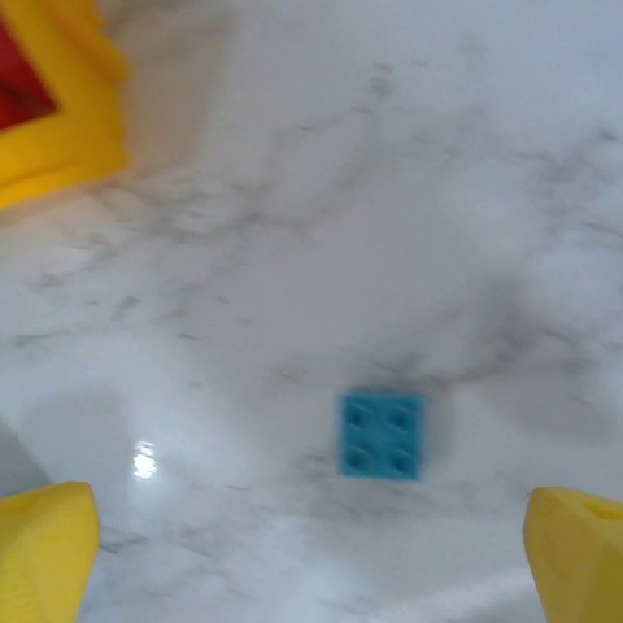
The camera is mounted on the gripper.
(1) Does the end effector need a leftward or rightward shift to align with the blue brick? Use a full sentence.
Solution: Measured against the claw, the blue brick lies right.
(2) Along the gripper's pointing direction, how far is the fingertip plane from the blue brick? Use a full sentence.
Solution: The fingertips would draw level with the blue brick after a forward move of 88 mm.
